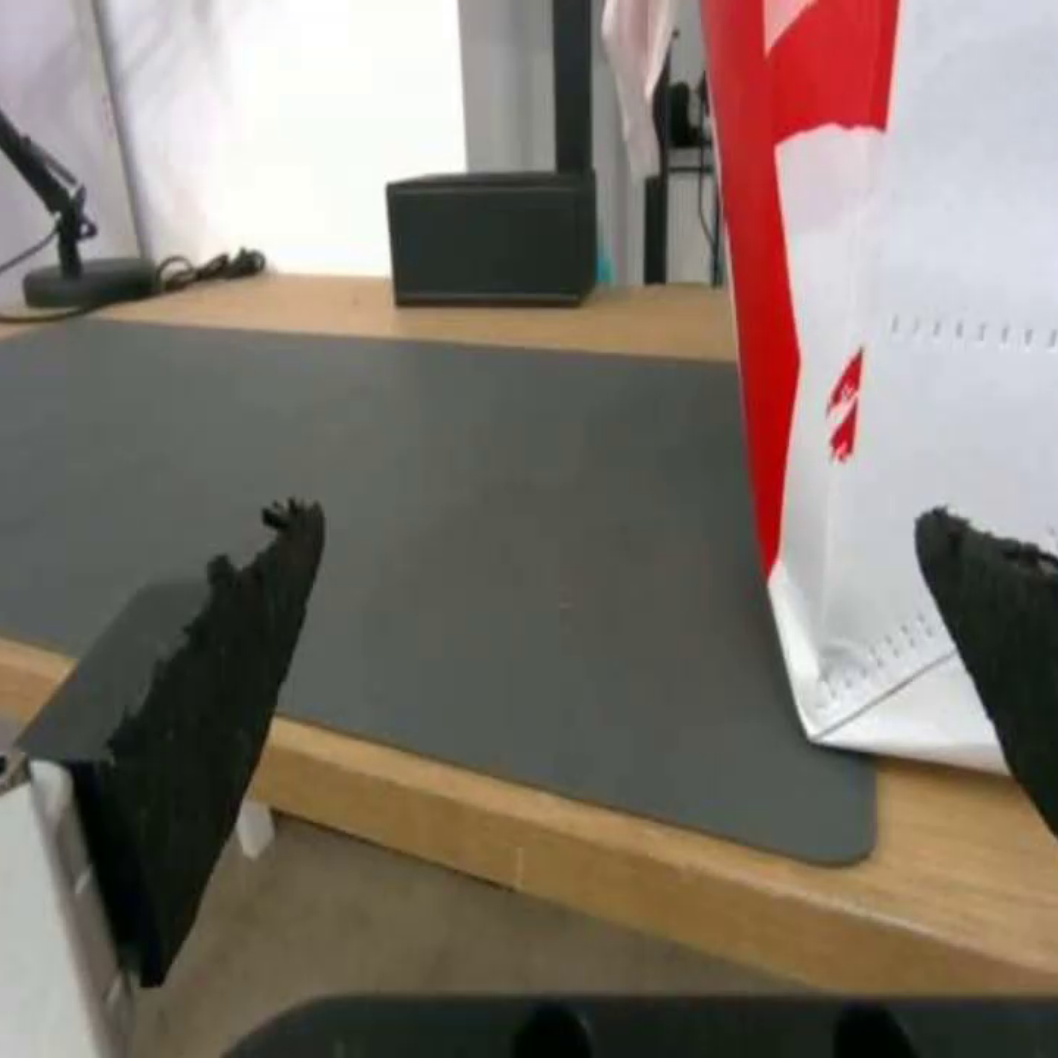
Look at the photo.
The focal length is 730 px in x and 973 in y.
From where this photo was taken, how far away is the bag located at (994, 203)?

Close to 17.8 cm.

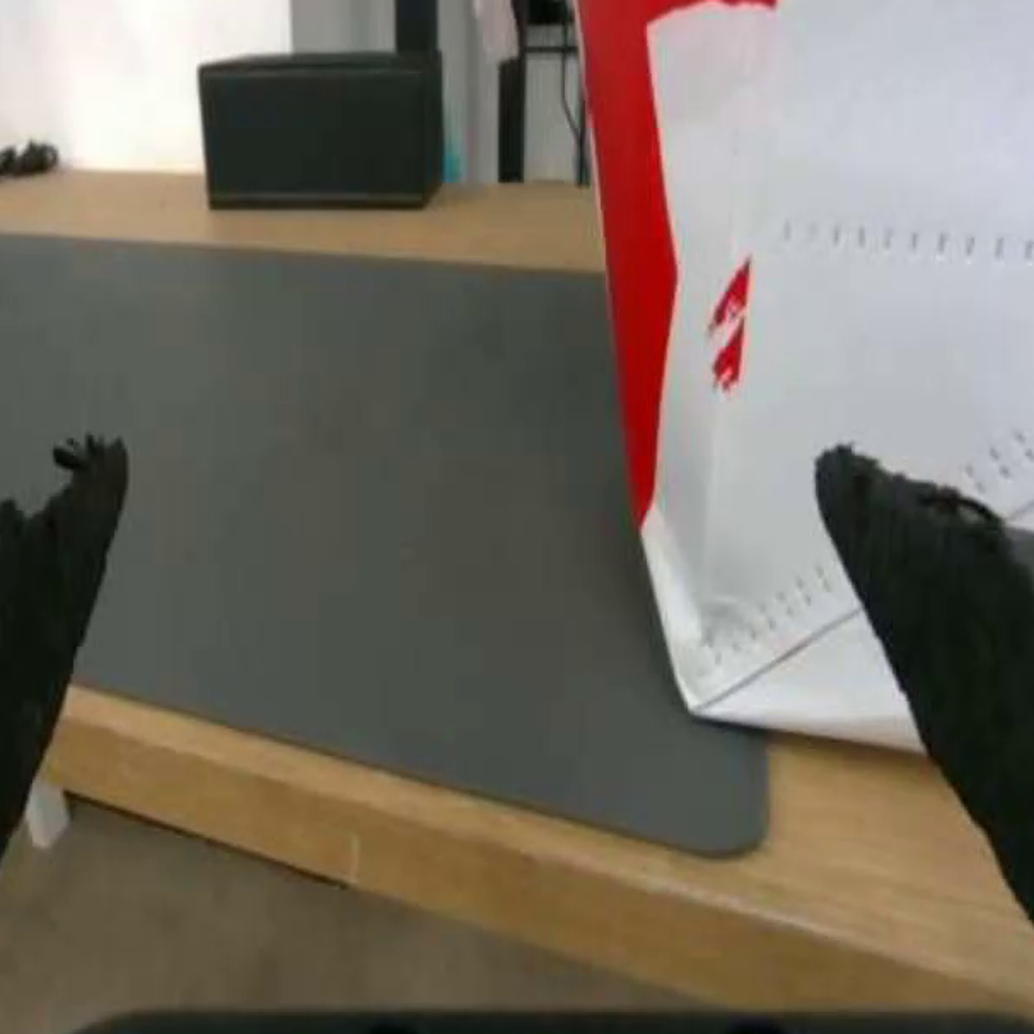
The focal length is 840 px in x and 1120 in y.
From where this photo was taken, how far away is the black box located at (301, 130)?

Close to 73.7 cm.

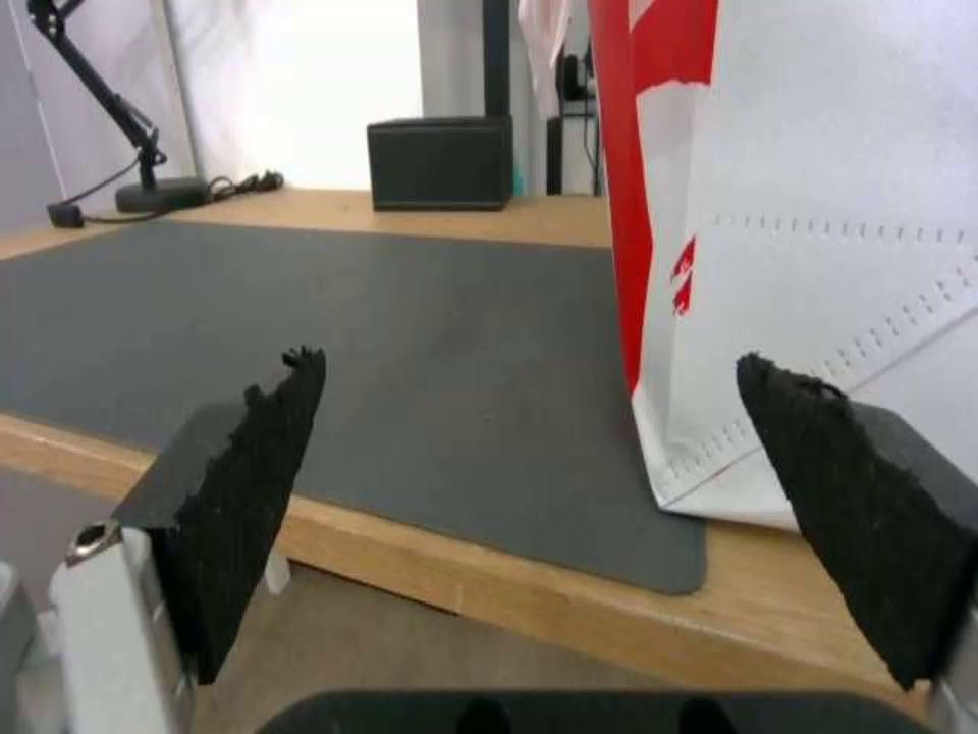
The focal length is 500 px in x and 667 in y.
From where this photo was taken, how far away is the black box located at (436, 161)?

Close to 73.4 cm.

